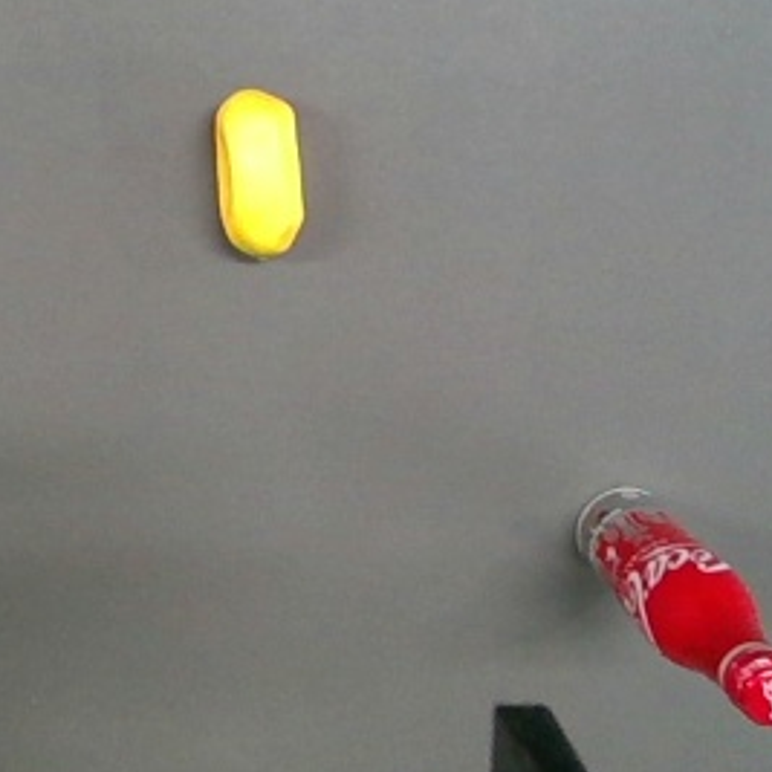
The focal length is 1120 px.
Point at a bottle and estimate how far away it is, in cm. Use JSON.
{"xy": [686, 597], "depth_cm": 50.2}
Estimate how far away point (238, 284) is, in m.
0.598
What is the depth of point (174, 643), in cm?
63.8
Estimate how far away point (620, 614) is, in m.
0.636
